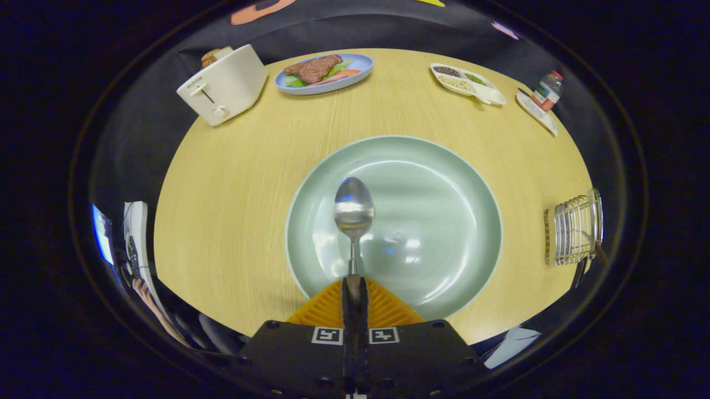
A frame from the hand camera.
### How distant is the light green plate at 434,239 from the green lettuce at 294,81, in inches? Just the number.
15.6

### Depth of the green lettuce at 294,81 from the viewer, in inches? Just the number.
10.2

